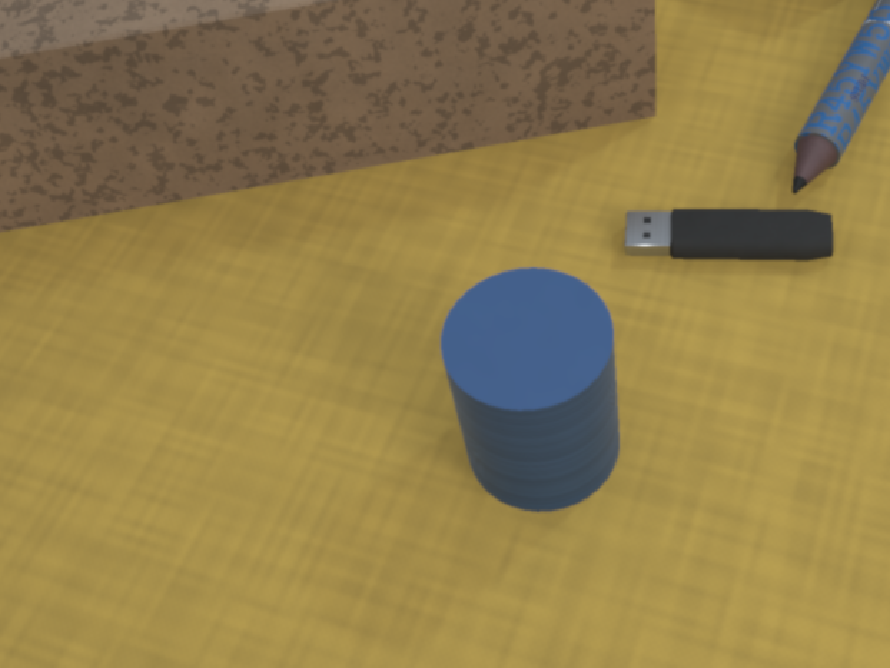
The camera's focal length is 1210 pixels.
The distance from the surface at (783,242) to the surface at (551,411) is 9.7 centimetres.
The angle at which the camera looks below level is 54°.
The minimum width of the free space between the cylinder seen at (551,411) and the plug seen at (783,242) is 4.1 centimetres.
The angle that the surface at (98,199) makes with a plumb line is 0°.
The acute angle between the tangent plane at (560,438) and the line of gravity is 0°.
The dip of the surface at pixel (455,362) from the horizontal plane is 0°.
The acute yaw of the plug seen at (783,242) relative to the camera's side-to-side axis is 7°.
